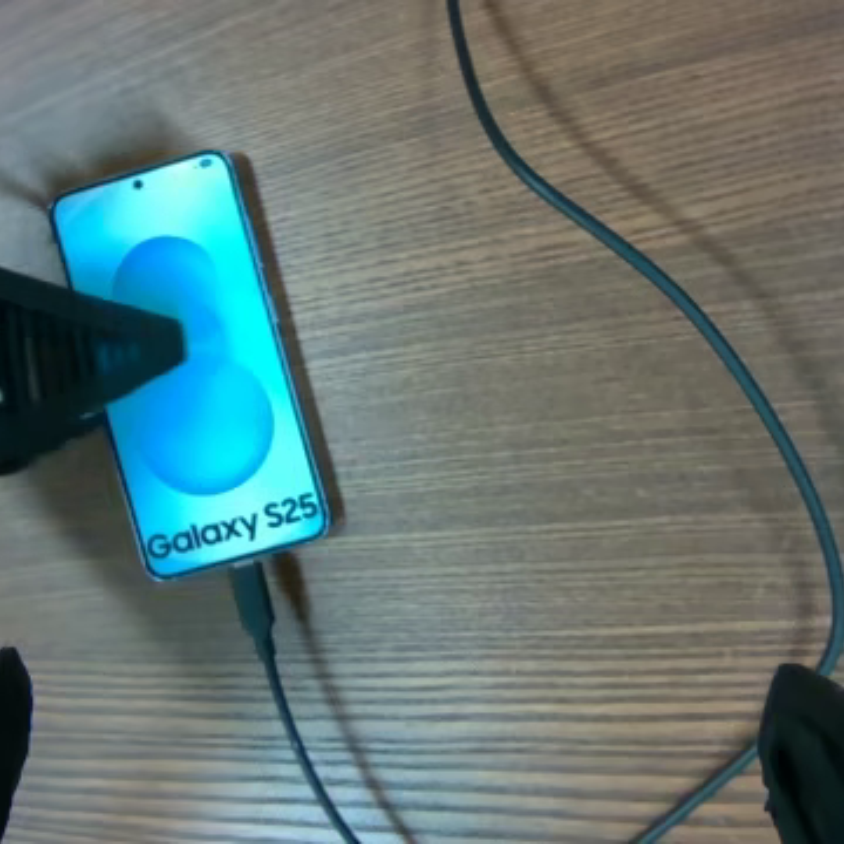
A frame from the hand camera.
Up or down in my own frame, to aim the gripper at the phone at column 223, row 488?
It's down.
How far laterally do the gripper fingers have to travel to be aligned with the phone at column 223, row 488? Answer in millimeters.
That's 65 millimeters left.
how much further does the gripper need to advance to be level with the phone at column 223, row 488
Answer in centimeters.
Estimated 17.5 centimeters.
